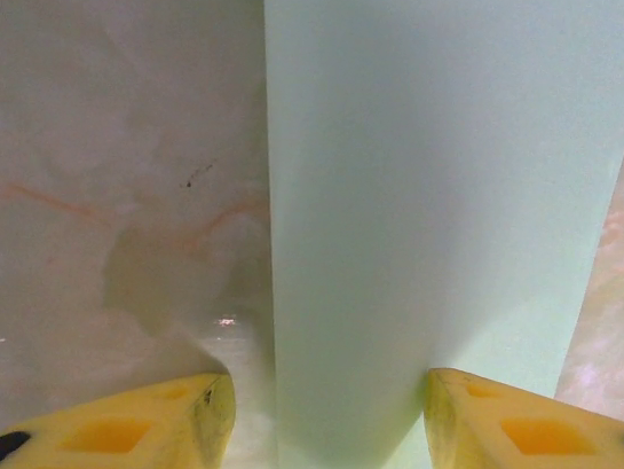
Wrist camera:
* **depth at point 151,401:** 0.076 m
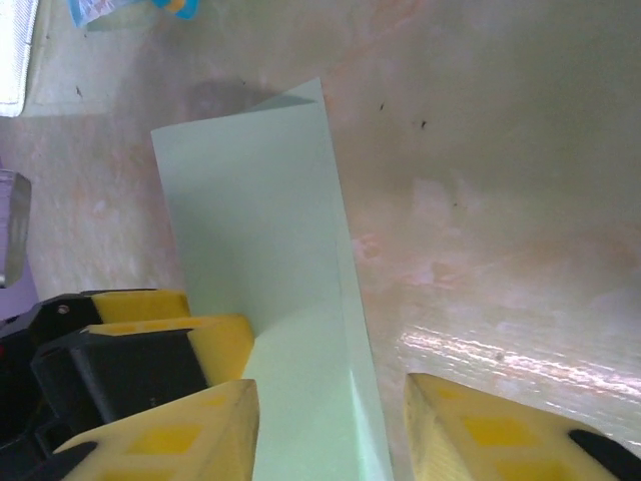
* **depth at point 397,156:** 0.135 m
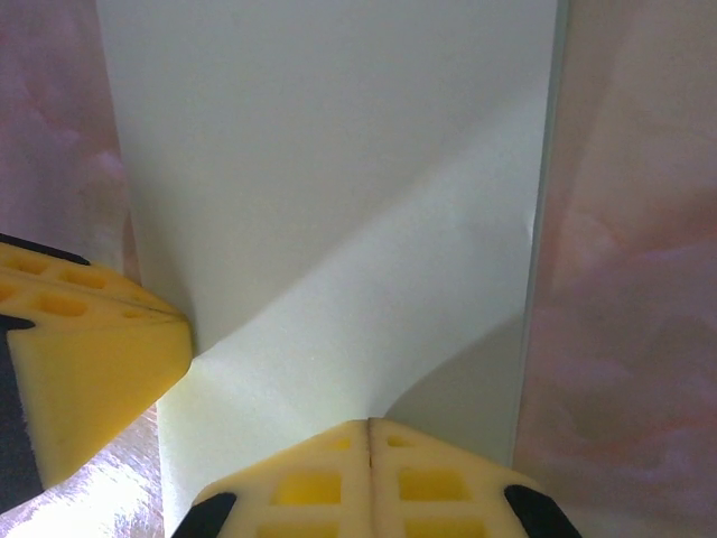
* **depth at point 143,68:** 0.102 m
